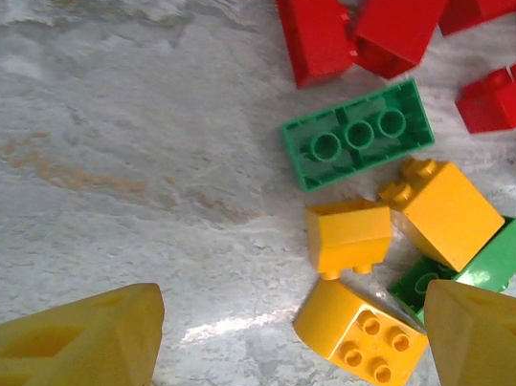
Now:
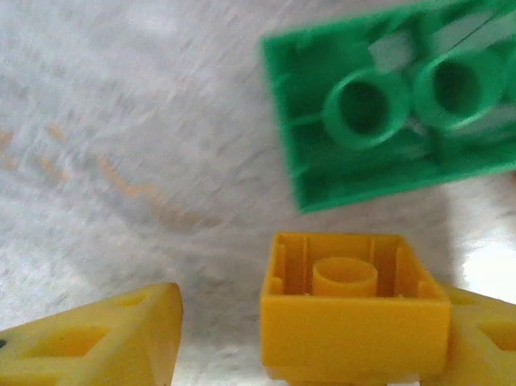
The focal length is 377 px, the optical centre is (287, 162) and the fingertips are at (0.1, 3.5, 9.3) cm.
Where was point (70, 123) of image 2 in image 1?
[178, 173]
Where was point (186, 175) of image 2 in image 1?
[240, 192]
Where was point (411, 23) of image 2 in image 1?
[338, 110]
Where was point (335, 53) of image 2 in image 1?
[309, 125]
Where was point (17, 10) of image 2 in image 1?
[148, 122]
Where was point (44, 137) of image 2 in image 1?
[164, 182]
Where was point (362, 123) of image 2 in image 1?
[324, 152]
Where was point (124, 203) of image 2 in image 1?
[209, 211]
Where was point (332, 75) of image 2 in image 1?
[310, 134]
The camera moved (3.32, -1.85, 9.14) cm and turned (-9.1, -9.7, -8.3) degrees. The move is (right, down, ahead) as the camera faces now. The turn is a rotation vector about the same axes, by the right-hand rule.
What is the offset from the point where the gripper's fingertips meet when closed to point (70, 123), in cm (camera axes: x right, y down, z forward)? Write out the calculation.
In image 1: (178, 173)
Lens distortion: small
With the camera's turn undone = (178, 173) rotated by (9.1, 9.7, 8.3) degrees = (248, 103)
Shift in x = 248 - 70 = 178 px
Pixels from centre = 248 - 287 = -39 px
Depth = (focal length × move right - pixels from centre × move ahead) / shift = (377 × 3.32 - (-39) × 9.14) / 178 = (1251.64 - (-356.46)) / 178 = 1608.1 / 178 = 9.0 cm
Right of the camera = (x - centre x) × depth / focal length = (70 - 287) × 9.0 / 377 = -5.2 cm
Down from the camera = (y - centre y) × depth / focal length = (123 - 162) × 9.0 / 377 = -0.9 cm
From the fingertips = (right, down, depth) - fingertips = (-5.2, -0.9, 9.0) - (0.1, 3.5, 9.3) = (-5.3, -4.4, -0.3) cm
If I closed now, would that point be between the fingertips? no
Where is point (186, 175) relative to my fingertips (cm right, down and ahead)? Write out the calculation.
In image 1: (240, 192)
Lens distortion: small
With the camera's turn undone = (240, 192) rotated by (9.1, 9.7, 8.3) degrees = (305, 130)
Shift in x = 305 - 186 = 119 px
Pixels from centre = 305 - 287 = 18 px
Depth = (focal length × move right - pixels from centre × move ahead) / shift = (377 × 3.32 - 18 × 9.14) / 119 = (1251.64 - 164.52) / 119 = 1087.12 / 119 = 9.1 cm
Right of the camera = (x - centre x) × depth / focal length = (186 - 287) × 9.1 / 377 = -2.4 cm
Down from the camera = (y - centre y) × depth / focal length = (175 - 162) × 9.1 / 377 = 0.3 cm
From the fingertips = (right, down, depth) - fingertips = (-2.4, 0.3, 9.1) - (0.1, 3.5, 9.3) = (-2.5, -3.2, -0.2) cm
If I closed now, would that point be between the fingertips? no
